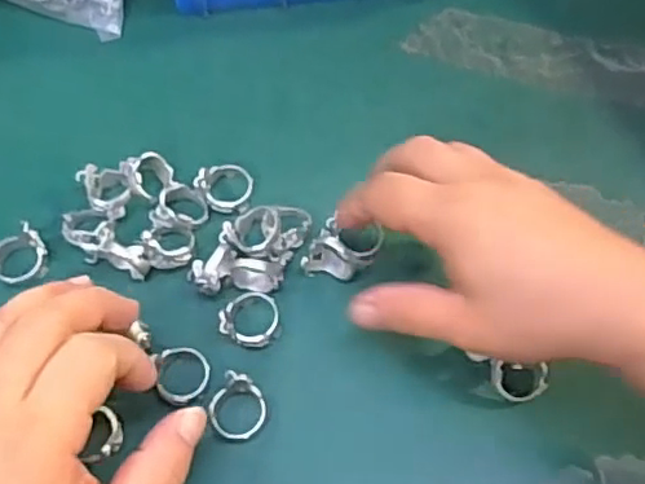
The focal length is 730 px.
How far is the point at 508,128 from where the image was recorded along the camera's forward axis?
1.307ft

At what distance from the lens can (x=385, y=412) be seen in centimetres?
32.8

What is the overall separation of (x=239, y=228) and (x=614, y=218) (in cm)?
19.2

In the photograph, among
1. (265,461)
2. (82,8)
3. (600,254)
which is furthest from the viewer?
(82,8)

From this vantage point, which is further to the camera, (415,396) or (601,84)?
(601,84)

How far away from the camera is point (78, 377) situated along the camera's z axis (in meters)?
0.255

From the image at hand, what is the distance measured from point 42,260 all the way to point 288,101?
0.515 ft

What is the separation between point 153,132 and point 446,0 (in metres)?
0.191

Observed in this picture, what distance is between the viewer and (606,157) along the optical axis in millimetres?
386

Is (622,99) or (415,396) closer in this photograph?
(415,396)

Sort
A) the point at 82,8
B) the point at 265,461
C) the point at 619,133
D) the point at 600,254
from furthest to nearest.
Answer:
the point at 82,8 > the point at 619,133 > the point at 265,461 > the point at 600,254

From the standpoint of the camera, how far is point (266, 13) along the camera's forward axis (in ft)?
1.419

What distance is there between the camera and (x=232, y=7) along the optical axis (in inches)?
17.05

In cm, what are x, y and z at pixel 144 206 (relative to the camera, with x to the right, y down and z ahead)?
(-9.1, -1.8, 37.4)

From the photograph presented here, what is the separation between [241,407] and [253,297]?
0.053 meters

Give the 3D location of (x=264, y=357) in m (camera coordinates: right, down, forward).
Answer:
(-0.027, 0.054, 0.340)

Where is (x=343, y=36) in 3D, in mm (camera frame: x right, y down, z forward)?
(12, -120, 428)

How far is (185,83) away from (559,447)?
0.274m

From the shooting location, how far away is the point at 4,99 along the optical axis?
1.365 feet

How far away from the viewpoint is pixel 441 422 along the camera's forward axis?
0.327m

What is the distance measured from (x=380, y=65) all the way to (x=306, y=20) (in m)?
0.053

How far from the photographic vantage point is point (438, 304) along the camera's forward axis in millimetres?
285
